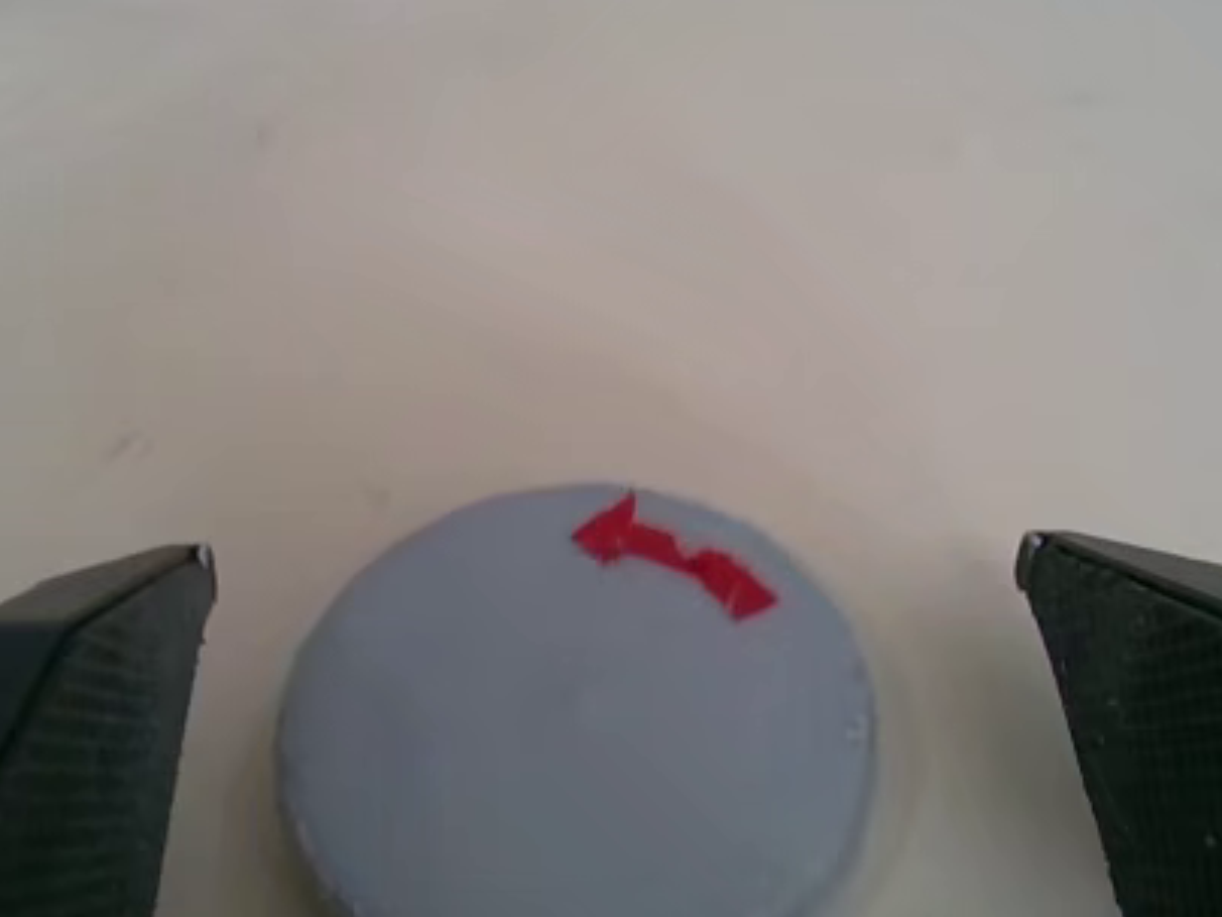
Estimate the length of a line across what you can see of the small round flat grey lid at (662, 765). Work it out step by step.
Physical size ≈ 4.5 cm
Opposite edges: (279, 765), (872, 765)
Size in the image = 872 - 279 = 593 px
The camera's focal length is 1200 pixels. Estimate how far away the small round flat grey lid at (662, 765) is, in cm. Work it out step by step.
Distance = focal length · physical size / size in the image = 1200 · 4.5 / 593 = 9.1 cm
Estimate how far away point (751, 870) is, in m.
0.08
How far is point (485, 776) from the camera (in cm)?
8.8
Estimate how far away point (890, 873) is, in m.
0.10
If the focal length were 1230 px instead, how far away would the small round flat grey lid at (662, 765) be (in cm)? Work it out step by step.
Distance = focal length · physical size / size in the image = 1230 · 4.5 / 593 = 9.3 cm
